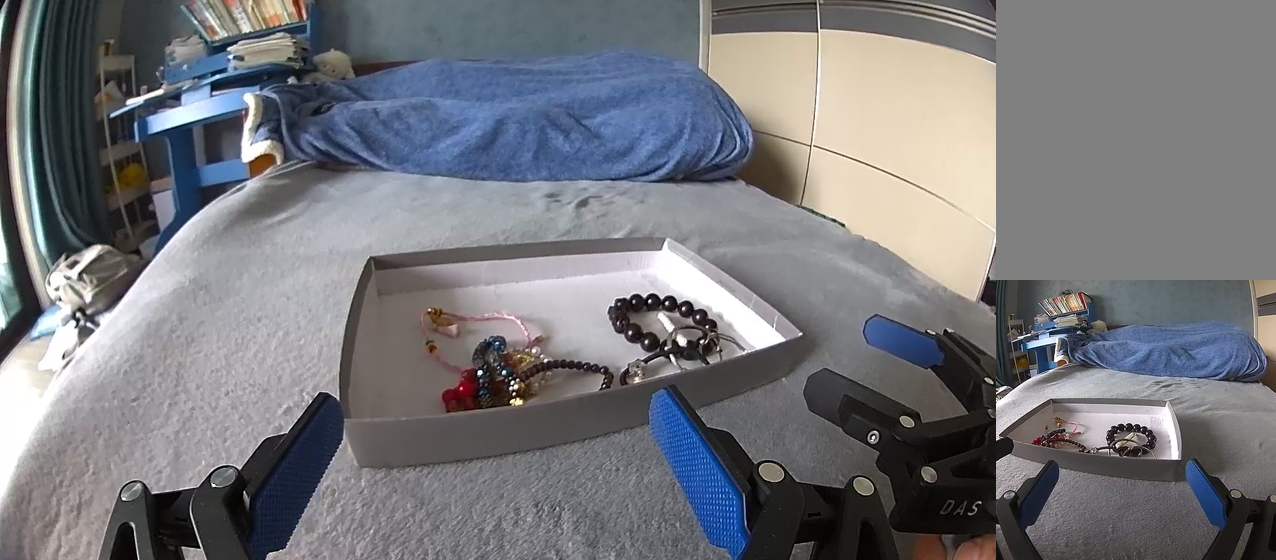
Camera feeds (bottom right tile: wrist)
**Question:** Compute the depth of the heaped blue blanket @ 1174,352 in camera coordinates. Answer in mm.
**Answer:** around 835 mm

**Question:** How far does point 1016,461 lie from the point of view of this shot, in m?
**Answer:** around 0.200 m

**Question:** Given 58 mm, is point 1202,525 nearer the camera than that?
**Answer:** nope

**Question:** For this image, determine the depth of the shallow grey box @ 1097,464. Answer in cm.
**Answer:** around 18.5 cm

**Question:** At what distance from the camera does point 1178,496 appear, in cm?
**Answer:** around 16.7 cm

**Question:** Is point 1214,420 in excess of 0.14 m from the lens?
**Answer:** yep

